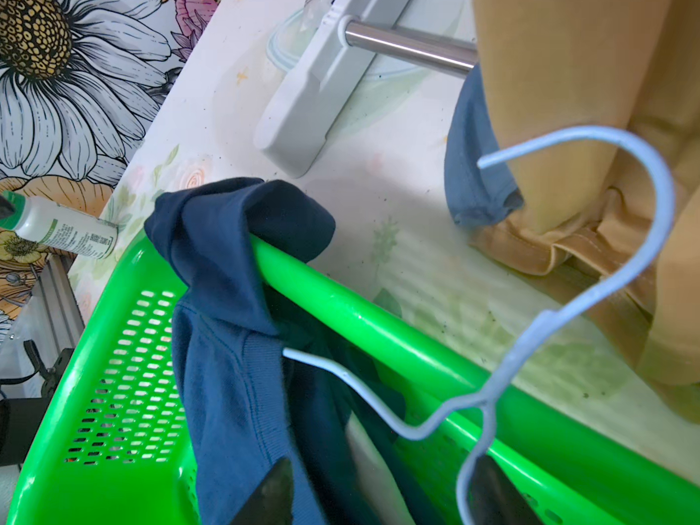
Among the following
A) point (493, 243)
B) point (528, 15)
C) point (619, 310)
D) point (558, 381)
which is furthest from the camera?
point (493, 243)

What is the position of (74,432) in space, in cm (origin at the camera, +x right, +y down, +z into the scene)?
(-19.0, 11.1, 24.7)

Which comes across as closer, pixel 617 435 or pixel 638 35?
pixel 638 35

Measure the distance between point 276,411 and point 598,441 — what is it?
0.423 feet

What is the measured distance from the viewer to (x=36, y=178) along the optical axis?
54.2 cm

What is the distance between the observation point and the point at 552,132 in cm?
9.4

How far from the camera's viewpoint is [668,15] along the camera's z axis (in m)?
0.075

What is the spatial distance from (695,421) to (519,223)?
119 mm

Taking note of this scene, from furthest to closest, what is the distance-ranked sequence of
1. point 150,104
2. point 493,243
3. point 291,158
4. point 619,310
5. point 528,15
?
point 150,104
point 291,158
point 493,243
point 619,310
point 528,15

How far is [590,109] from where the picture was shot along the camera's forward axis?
8.7 cm

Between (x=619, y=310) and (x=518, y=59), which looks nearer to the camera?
(x=518, y=59)

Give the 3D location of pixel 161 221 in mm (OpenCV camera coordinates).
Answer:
(-109, -22, 209)

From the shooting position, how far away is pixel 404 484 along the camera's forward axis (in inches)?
6.48

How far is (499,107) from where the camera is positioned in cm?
9.2

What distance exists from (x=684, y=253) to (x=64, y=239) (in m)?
0.575

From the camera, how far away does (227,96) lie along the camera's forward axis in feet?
1.409

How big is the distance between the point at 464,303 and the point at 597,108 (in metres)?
0.135

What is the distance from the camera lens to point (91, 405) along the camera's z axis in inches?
9.78

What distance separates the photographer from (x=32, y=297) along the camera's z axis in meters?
0.599

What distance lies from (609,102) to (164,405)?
0.325 meters

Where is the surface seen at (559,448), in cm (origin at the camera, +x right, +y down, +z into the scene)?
(5.9, 4.9, 8.6)

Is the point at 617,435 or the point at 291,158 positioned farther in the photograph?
the point at 291,158

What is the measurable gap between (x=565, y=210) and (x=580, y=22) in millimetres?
81
